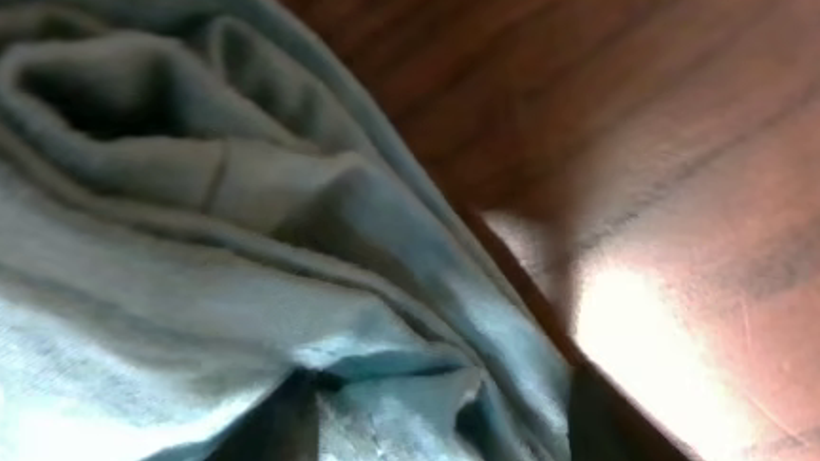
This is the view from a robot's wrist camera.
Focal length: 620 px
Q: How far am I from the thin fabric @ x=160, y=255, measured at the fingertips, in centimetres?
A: 4.7 cm
